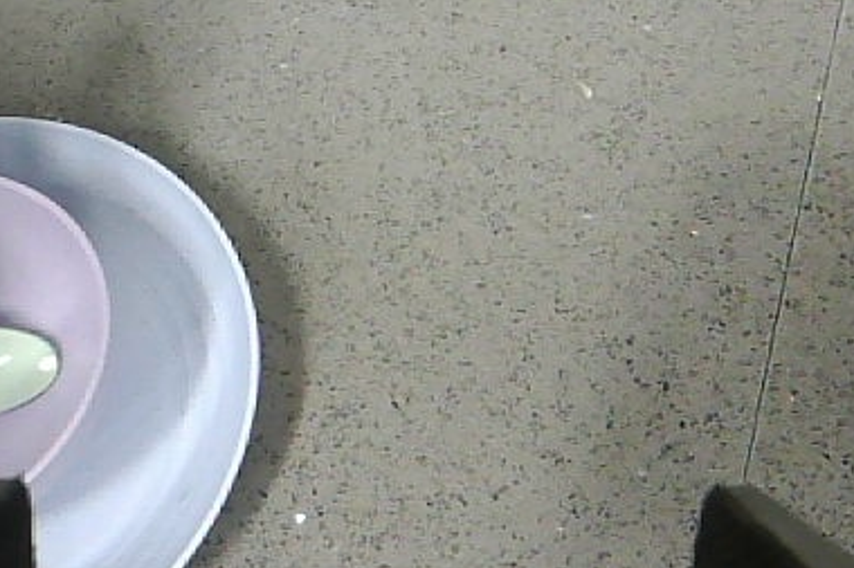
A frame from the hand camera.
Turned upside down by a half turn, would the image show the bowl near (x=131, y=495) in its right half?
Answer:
yes
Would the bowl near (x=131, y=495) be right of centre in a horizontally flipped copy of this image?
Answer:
yes
